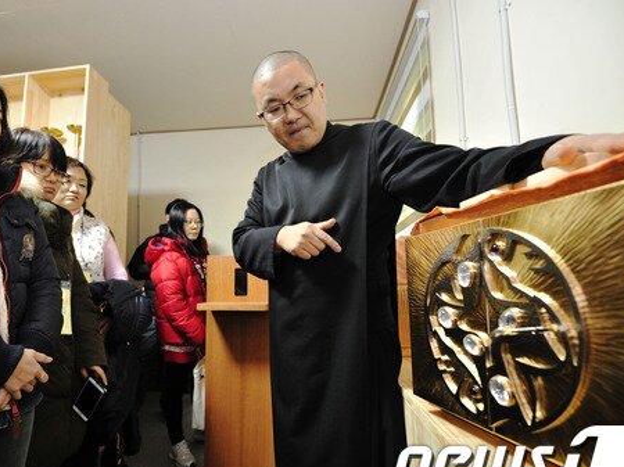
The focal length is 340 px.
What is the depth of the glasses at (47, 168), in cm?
122.5
